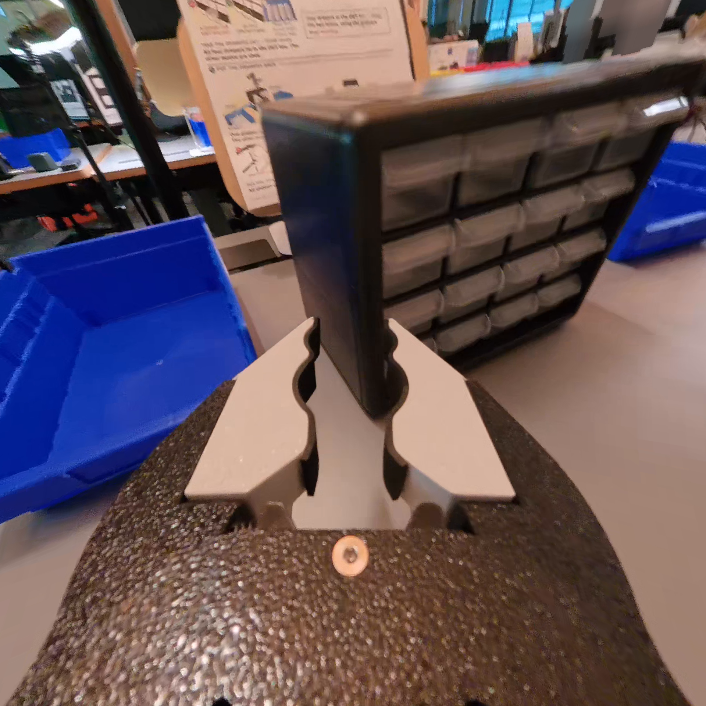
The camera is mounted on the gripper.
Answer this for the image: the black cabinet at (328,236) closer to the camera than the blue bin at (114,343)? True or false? True.
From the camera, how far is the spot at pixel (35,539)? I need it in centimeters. 21.6cm.
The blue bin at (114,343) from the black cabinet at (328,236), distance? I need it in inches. 13.6in.
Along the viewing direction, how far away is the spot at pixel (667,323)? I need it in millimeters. 324mm.
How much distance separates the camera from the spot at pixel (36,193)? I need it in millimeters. 1249mm.
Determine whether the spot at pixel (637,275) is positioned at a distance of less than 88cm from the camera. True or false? True.
